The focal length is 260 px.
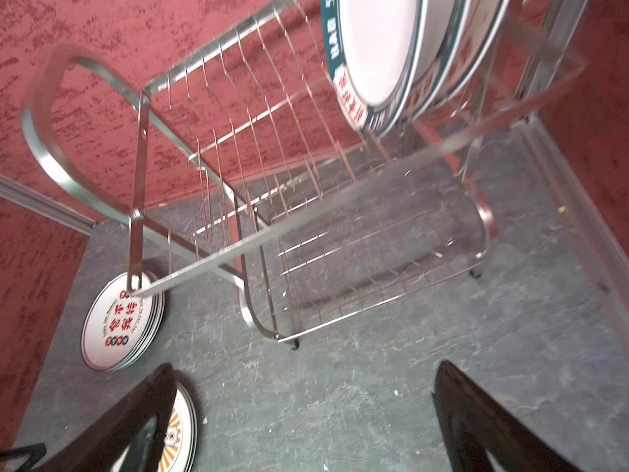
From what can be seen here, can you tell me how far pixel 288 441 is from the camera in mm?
407

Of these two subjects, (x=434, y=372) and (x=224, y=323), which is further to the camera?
(x=224, y=323)

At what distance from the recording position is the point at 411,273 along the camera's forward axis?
0.45 metres

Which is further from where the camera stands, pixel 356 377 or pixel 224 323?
pixel 224 323

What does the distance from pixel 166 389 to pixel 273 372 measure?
403 millimetres

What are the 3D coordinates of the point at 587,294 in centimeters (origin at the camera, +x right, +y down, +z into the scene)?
(36.0, 7.1, 37.3)

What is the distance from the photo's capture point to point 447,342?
0.40 meters

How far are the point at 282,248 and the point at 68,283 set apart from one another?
714mm

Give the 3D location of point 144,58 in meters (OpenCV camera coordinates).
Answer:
(-0.282, -0.274, 0.416)

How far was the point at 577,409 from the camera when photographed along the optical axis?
1.093ft

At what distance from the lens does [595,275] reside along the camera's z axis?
379mm

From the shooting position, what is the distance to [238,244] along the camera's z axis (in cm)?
16.9

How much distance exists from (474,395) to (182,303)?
60.4cm

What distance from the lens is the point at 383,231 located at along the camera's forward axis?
496mm

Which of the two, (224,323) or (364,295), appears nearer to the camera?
(364,295)

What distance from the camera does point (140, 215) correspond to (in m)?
0.22

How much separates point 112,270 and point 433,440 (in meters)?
0.79

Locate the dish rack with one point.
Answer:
[138, 164]
